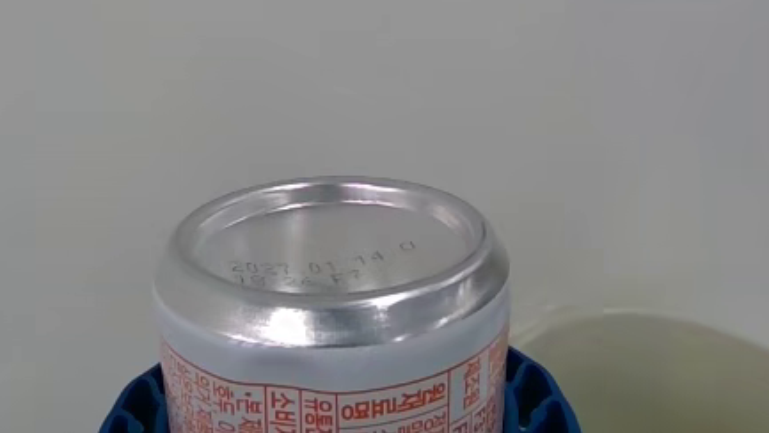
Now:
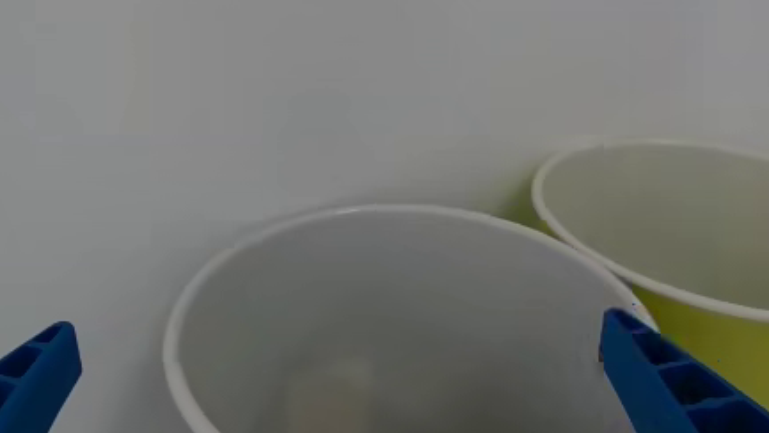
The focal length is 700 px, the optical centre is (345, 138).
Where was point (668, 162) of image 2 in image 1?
[611, 334]
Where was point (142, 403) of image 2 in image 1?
out of view
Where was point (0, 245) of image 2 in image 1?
out of view
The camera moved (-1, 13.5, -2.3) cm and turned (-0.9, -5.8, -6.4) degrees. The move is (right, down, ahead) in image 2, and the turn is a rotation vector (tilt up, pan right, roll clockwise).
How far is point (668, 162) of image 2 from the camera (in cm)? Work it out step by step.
Same point in image 1: (611, 334)
Lens distortion: small
Without the rotation = (611, 334) rotated by (0.9, 5.8, 6.4) degrees = (670, 364)
Shift in y = 364 − 162 = 202 px
Pixels from centre = 364 − 138 = 226 px
Depth = (focal length × move down − pixels from centre × move ahead) / shift = (700 × 13.5 − 226 × (-2.3)) / 202 = (9450 − (-519.8)) / 202 = 9969.8 / 202 = 49.4 cm
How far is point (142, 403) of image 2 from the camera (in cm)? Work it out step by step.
Same point in image 1: out of view, so can't triangulate
Depth by eye ≈ 38.1 cm
